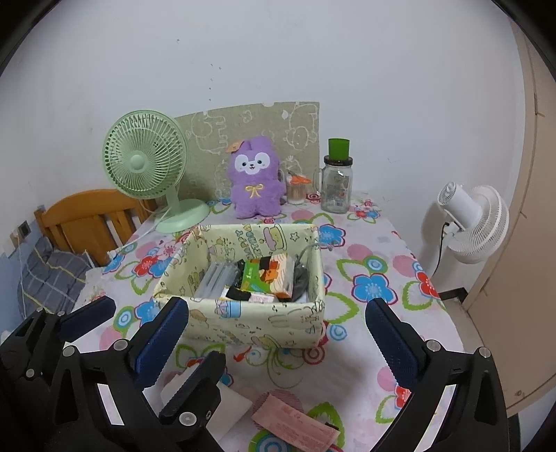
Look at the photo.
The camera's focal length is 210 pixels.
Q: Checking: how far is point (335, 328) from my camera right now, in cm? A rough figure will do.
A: Roughly 27 cm.
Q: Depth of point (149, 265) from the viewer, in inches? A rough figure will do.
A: Its depth is about 16 in.
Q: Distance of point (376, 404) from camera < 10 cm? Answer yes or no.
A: no
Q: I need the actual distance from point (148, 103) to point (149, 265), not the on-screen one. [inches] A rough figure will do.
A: About 19 in.
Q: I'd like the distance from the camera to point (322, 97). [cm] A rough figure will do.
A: About 49 cm.
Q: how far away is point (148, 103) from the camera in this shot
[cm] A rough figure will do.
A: Close to 47 cm.
